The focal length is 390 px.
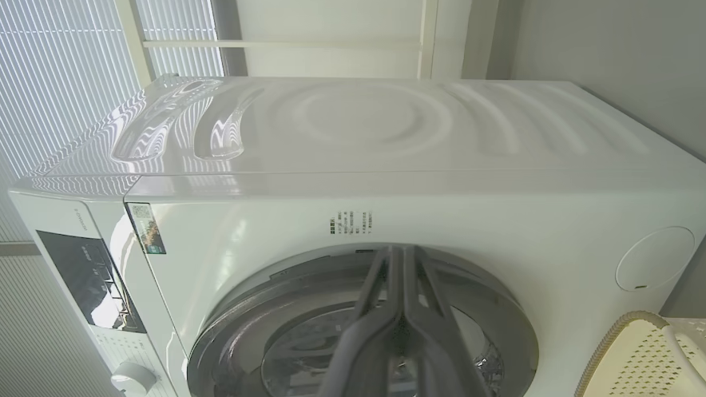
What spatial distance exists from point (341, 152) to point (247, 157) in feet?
0.368

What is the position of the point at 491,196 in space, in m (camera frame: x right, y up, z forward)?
(0.151, 0.003, 0.419)

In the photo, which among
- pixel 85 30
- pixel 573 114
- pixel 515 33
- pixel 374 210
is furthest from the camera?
pixel 85 30

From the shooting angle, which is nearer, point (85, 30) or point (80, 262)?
point (80, 262)

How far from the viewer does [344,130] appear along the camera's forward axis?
0.566m

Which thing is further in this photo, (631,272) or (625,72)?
(625,72)

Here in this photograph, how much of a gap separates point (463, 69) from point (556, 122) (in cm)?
85.6

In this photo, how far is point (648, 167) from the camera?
46.4 cm

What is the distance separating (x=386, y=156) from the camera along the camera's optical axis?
495 mm

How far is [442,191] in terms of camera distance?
422 mm

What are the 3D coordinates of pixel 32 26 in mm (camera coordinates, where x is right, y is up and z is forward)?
(-1051, 562, 1383)

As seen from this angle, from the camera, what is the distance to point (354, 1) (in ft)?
4.334

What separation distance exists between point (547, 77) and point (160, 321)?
3.214 feet

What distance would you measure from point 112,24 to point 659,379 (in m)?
1.730

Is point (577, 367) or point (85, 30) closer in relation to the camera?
point (577, 367)

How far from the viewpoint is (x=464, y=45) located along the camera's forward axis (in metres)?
1.354

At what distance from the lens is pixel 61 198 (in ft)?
1.436

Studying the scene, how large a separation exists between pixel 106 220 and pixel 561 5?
1.002 metres

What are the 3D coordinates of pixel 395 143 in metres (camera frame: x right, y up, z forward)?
(0.057, 0.074, 0.531)

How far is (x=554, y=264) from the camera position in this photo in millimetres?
474

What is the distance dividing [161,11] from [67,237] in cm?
113.4

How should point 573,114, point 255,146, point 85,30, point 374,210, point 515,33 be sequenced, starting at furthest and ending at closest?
1. point 85,30
2. point 515,33
3. point 573,114
4. point 255,146
5. point 374,210

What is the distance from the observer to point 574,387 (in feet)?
2.065
